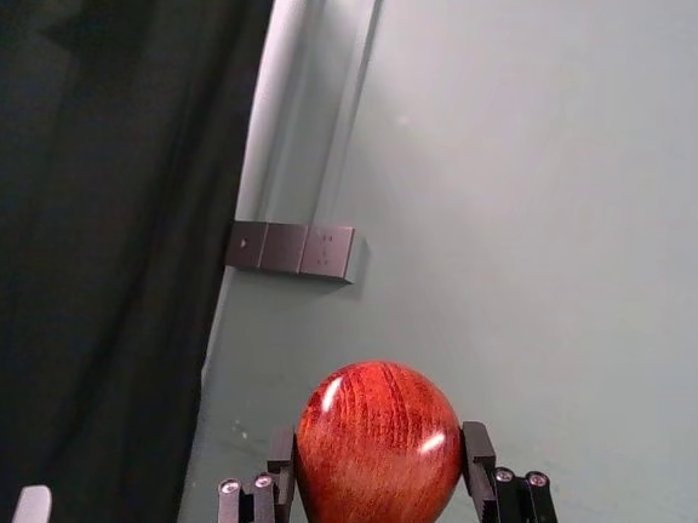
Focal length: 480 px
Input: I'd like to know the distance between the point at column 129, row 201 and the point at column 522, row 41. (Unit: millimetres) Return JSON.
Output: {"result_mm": 679}
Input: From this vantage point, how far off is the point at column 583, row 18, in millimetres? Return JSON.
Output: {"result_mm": 705}
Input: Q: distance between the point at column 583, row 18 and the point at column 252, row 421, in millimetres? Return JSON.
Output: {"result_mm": 828}
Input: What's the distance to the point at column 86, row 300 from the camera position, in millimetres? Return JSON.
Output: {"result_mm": 750}
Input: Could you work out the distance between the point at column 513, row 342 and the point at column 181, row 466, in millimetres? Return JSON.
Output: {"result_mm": 618}
